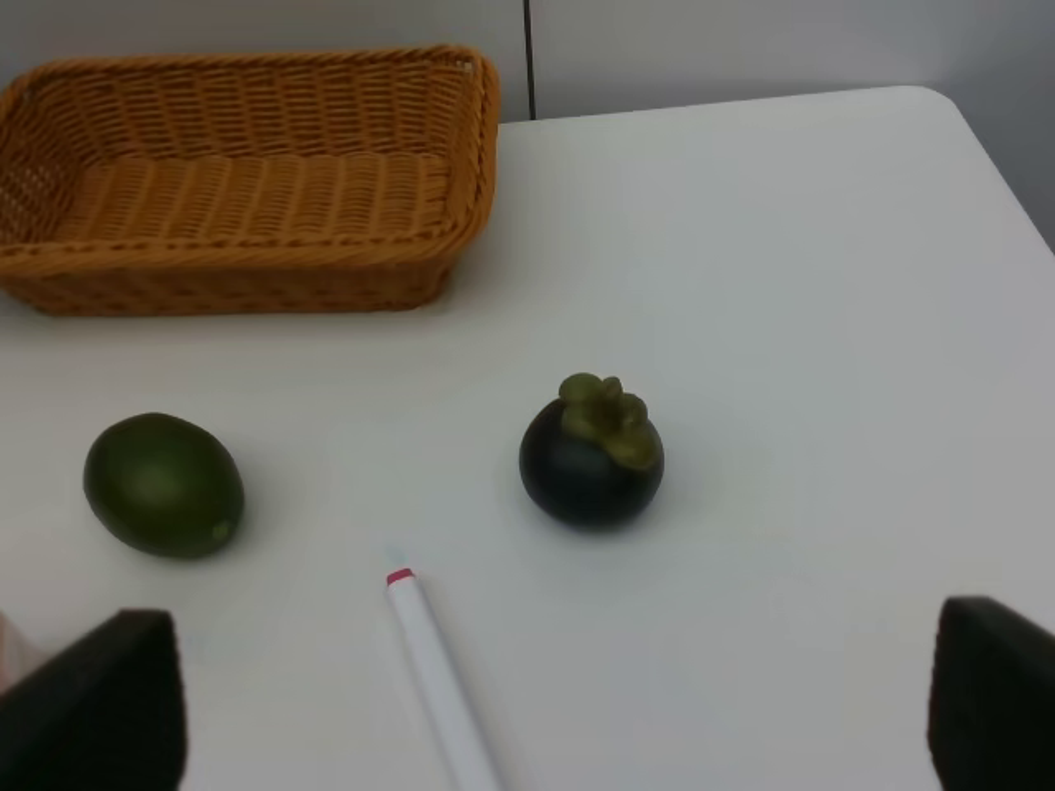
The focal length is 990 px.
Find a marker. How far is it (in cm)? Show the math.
Location: (442, 676)
Edge pixels: (419, 692), (461, 676)
Size in the image = √((461 − 419)² + (692 − 676)²) = 45 px
Physical size ≈ 1.7 cm
Depth = focal length × physical size / size in the image = 990 × 1.7 / 45 = 37.4 cm
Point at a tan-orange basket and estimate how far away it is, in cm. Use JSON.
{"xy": [249, 272], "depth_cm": 50.0}
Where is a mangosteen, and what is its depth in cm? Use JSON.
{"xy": [592, 454], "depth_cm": 40.3}
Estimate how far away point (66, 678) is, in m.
0.098
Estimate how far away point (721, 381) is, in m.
0.491
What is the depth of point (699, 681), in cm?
38.9
